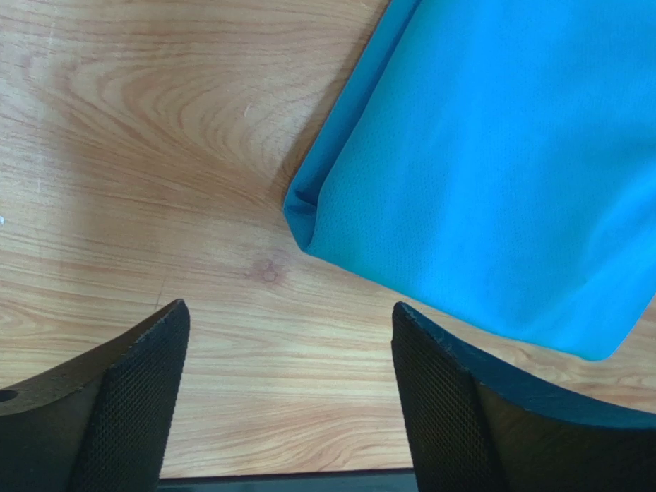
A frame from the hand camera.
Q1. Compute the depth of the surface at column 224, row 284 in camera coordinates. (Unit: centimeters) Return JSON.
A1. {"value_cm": 18.0}

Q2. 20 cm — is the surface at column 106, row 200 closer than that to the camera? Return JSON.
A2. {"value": true}

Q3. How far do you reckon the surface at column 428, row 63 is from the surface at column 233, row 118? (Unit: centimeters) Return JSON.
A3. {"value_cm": 7.1}

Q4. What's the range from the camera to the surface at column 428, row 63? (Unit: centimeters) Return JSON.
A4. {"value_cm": 16.5}

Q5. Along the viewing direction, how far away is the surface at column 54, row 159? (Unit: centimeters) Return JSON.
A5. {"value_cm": 13.8}

